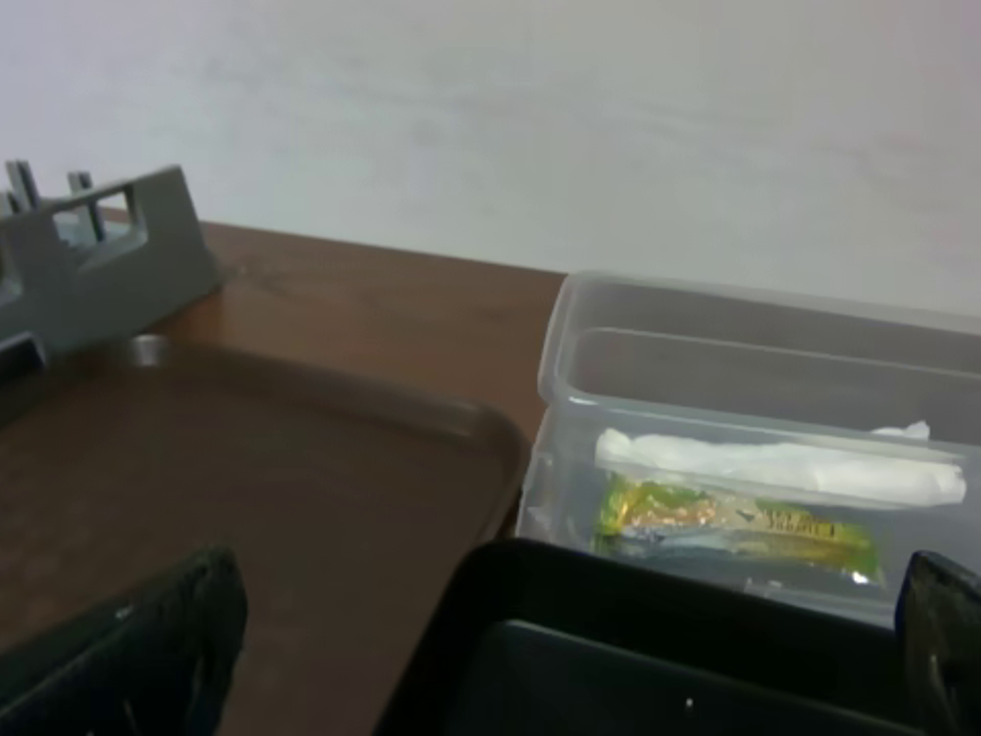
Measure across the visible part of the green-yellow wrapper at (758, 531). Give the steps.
Physical size ≈ 13.4 cm
Edge pixels: (602, 512), (875, 546)
Size in the image = √((875 - 602)² + (546 - 512)²) = 275 px
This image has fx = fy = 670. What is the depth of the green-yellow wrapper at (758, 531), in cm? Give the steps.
Depth = focal length · physical size / size in the image = 670 · 13.4 / 275 = 32.6 cm
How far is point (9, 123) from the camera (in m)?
0.639
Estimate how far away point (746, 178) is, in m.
0.556
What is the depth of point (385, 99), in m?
0.570
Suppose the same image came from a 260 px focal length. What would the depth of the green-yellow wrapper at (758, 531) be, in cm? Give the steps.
Depth = focal length · physical size / size in the image = 260 · 13.4 / 275 = 12.7 cm
